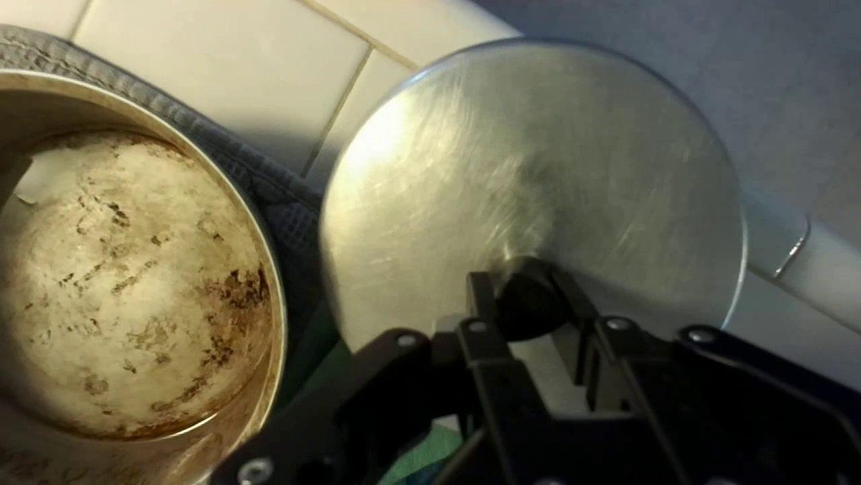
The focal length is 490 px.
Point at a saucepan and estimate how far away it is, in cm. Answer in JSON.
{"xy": [144, 308], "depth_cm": 22.0}
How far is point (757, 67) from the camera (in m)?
1.114
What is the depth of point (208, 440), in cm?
21.0
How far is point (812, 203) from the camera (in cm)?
118.1
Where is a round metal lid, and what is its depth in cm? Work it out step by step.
Location: (536, 152)
Edges: (325, 198), (738, 183)
Span in pixels = sqrt((738 - 325)^2 + (198 - 183)^2) = 413 px
Physical span: about 13.6 cm
Distance from the camera = focal length * physical span / span in pixels = 490 * 13.6 / 413 = 16.1 cm
